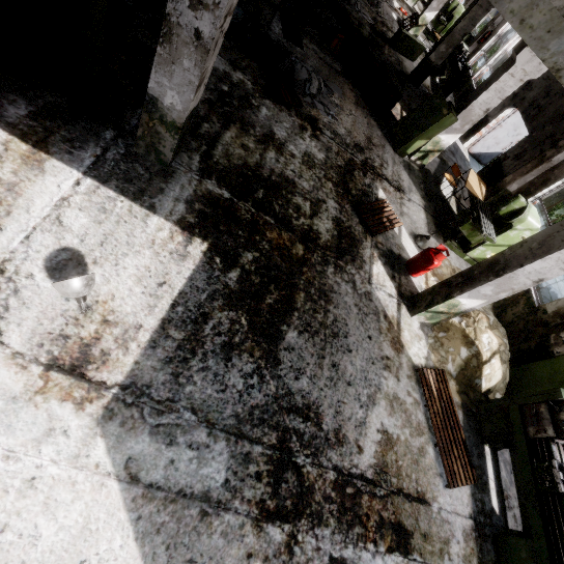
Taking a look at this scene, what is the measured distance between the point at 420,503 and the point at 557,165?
1011 cm

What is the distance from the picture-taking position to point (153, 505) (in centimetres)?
335

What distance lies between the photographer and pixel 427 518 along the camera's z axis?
4.94 meters

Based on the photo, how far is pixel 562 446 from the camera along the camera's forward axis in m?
5.56

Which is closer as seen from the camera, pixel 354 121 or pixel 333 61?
pixel 354 121

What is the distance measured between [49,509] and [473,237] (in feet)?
32.8

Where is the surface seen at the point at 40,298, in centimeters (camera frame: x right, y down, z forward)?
(-263, 18, 368)

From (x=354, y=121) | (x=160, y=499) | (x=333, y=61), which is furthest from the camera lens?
(x=333, y=61)

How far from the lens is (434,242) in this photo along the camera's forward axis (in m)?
9.01

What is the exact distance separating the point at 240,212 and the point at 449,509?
6.00 meters

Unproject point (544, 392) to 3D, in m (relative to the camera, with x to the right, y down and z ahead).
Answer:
(4.74, 2.00, 5.83)

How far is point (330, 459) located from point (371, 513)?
939 mm

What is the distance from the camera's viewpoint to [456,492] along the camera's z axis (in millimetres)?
5465

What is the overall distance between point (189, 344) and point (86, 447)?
4.88 feet

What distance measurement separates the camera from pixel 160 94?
174 inches

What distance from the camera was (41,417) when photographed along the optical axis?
3230 millimetres

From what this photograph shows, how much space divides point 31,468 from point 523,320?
9868mm

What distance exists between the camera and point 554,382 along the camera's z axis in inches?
263

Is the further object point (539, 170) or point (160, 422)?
point (539, 170)

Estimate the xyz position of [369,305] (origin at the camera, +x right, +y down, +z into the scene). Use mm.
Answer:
(1723, 464, 6445)

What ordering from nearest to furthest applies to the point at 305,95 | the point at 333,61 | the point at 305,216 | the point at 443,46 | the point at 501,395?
the point at 305,216, the point at 501,395, the point at 305,95, the point at 333,61, the point at 443,46

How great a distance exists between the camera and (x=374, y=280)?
22.6 ft

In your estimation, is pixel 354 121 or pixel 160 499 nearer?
pixel 160 499
